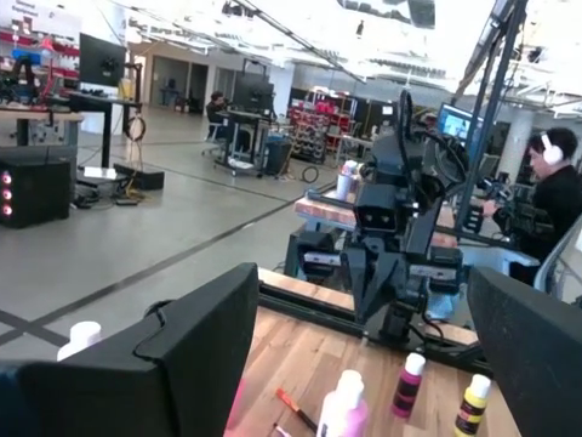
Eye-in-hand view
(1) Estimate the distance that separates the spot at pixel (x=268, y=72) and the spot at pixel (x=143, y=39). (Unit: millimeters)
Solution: 1840 millimeters
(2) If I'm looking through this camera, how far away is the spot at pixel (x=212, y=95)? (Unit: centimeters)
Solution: 579.4 centimeters
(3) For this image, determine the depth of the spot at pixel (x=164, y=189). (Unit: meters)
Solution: 5.024 meters
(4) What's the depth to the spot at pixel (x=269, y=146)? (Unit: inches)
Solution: 229.0 inches
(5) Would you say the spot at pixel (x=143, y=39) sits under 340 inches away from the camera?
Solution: yes
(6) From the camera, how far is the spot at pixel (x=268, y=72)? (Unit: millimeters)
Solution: 5588 millimeters
